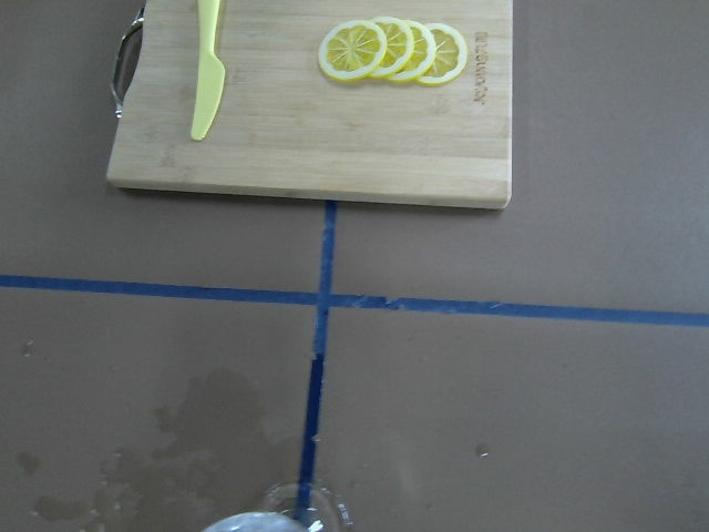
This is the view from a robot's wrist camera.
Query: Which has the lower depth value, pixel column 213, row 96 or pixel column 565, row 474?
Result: Pixel column 565, row 474
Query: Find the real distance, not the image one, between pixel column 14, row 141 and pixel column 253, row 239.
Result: 24.1 centimeters
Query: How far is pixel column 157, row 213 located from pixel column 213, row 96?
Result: 10.9 centimeters
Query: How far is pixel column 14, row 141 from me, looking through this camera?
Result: 45.7 centimeters
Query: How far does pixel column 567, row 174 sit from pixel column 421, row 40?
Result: 16.6 centimeters
